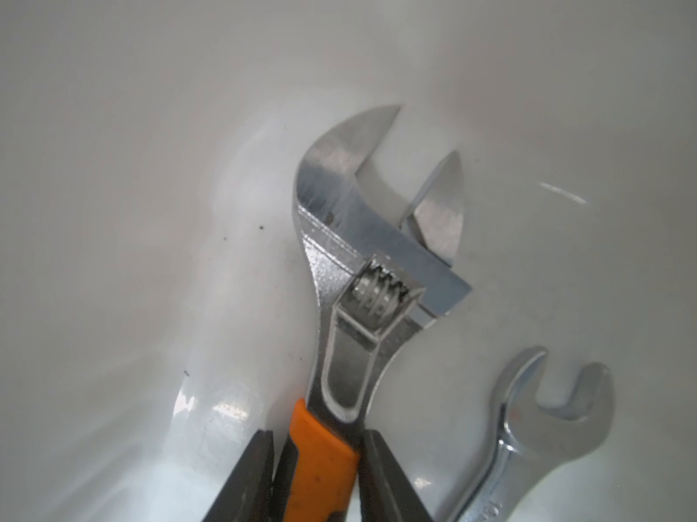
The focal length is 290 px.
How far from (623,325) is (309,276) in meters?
0.10

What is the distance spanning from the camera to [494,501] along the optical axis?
102mm

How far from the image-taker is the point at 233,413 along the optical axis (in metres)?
0.10

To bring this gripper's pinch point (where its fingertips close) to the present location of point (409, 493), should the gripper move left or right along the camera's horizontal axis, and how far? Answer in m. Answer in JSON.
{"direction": "right", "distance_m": 0.023}

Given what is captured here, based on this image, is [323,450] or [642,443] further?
[642,443]

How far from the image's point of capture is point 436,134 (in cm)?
9.6

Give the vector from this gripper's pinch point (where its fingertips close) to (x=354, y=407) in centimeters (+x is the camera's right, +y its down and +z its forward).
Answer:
(1.1, -1.3, -0.7)

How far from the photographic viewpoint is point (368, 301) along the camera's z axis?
8.8 centimetres

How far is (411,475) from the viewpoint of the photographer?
10.2cm

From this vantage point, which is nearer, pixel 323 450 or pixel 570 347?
pixel 323 450

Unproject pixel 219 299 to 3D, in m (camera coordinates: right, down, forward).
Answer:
(-0.044, 0.012, 0.095)

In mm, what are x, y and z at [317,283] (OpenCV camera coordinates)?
(-10, 6, 87)

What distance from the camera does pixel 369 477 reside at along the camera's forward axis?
7.9cm

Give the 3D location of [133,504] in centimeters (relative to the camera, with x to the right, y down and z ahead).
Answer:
(-8.1, 8.6, 10.0)

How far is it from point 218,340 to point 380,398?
59mm

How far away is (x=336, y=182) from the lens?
8.7 centimetres

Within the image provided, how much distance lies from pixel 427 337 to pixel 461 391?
0.02 meters

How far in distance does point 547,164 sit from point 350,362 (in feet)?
0.28

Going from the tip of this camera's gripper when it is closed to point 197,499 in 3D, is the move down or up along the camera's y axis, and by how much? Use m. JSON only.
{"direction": "down", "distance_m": 0.028}

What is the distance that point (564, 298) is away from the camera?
0.10 m

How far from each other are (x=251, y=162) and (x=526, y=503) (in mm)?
143

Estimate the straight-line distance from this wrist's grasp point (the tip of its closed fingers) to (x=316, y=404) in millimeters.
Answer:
17

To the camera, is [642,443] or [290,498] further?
[642,443]

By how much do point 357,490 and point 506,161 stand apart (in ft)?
0.36

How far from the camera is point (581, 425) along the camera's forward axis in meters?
0.10
